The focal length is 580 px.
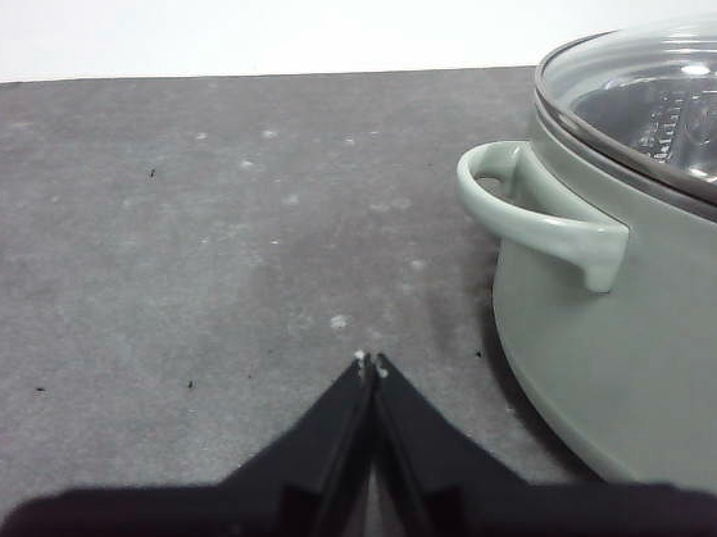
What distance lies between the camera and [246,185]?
0.475m

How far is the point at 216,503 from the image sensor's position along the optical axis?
0.184 feet

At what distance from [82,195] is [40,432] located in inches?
9.57

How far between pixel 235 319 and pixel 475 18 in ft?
1.772

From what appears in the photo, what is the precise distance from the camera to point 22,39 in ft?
2.259

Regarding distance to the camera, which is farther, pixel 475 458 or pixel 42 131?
pixel 42 131

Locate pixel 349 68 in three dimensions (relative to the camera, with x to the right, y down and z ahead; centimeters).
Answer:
(-1.1, -25.2, 72.8)

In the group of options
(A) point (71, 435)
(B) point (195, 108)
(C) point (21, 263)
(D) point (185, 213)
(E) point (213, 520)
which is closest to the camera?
(E) point (213, 520)

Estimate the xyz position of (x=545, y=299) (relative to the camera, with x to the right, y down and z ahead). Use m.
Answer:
(0.072, 0.012, 0.223)

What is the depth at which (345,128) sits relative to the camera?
574 millimetres

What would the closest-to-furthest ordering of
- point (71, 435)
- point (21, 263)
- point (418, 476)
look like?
1. point (418, 476)
2. point (71, 435)
3. point (21, 263)

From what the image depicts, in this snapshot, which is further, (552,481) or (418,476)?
(552,481)

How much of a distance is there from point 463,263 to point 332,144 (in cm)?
22.1

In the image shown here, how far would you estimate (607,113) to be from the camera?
0.280 m

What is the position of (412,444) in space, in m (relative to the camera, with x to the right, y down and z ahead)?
(0.008, 0.027, 0.089)

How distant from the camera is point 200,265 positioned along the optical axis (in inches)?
15.00

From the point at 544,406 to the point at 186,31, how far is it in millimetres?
633

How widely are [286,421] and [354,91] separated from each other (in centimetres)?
48.2

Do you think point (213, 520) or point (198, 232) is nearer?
point (213, 520)

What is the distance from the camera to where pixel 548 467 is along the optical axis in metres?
0.252

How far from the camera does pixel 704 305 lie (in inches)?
6.43

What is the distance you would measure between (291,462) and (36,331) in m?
0.298

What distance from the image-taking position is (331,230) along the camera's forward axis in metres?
0.415
